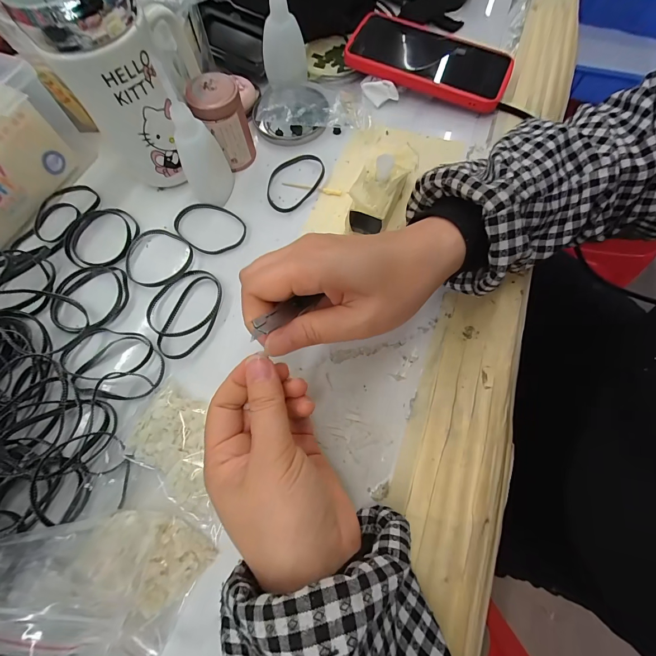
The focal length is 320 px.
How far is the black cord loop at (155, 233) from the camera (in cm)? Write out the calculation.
Edges: (125, 257), (193, 257)
Physical size ≈ 6.0 cm
Size in pixels = 193 - 125 = 68 px
Depth = focal length * physical size / size in pixels = 320 * 6.0 / 68 = 28.2 cm
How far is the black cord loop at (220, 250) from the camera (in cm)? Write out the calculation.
Edges: (174, 229), (247, 229)
Physical size ≈ 6.7 cm
Size in pixels = 247 - 174 = 73 px
Depth = focal length * physical size / size in pixels = 320 * 6.7 / 73 = 29.4 cm
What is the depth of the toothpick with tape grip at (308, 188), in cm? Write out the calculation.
Edges: (282, 182), (342, 195)
Physical size ≈ 5.9 cm
Size in pixels = sqrt((342 - 282)^2 + (195 - 182)^2) = 61 px
Depth = focal length * physical size / size in pixels = 320 * 5.9 / 61 = 31.0 cm
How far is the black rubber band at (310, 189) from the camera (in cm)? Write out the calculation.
Edges: (269, 205), (319, 157)
Physical size ≈ 6.6 cm
Size in pixels = sqrt((319 - 269)^2 + (205 - 157)^2) = 69 px
Depth = focal length * physical size / size in pixels = 320 * 6.6 / 69 = 30.6 cm
